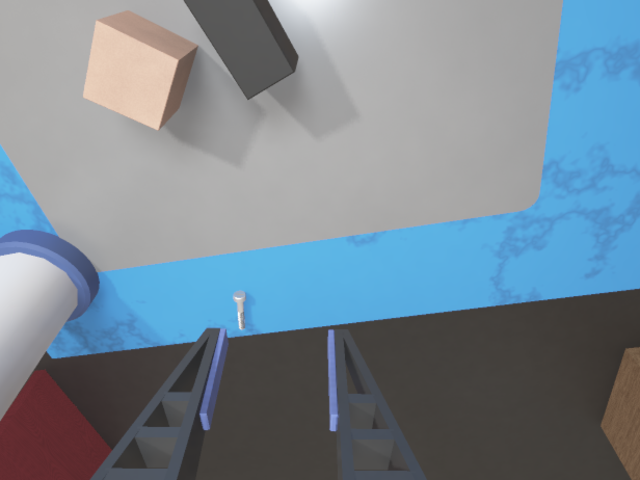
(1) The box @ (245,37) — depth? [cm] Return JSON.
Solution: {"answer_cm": 22.7}
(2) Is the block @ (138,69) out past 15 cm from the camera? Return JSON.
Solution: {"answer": true}
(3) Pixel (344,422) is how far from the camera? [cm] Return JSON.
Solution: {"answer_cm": 9.9}
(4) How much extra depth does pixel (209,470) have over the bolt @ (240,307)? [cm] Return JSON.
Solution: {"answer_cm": 200.1}
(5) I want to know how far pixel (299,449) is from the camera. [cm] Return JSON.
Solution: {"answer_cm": 225.1}
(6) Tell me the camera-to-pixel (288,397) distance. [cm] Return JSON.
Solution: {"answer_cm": 200.0}
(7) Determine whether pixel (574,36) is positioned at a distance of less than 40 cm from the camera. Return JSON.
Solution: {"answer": true}
